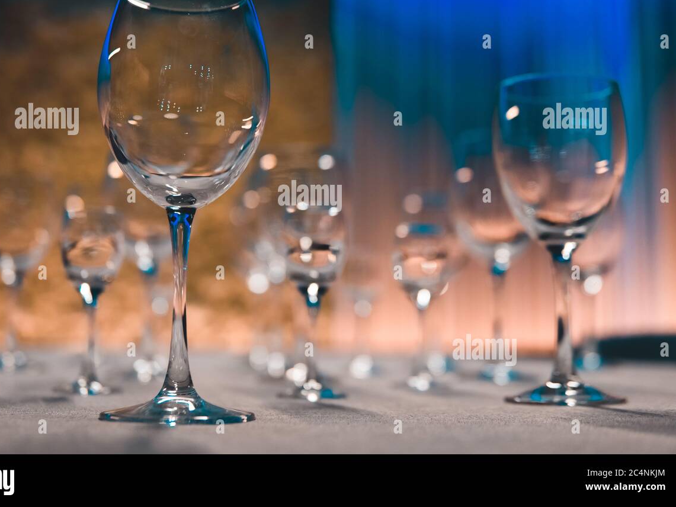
sensor-to-glass base at [178, 411] distance (inches) ... 22.1
real length of the glass base at [178, 411] (inches) ... 2.8
approx. length of the glass stem at [179, 305] (inches) ... 3.6
the glass base at [178, 411] to the wine glass at [181, 129] dist (inches) ... 5.2
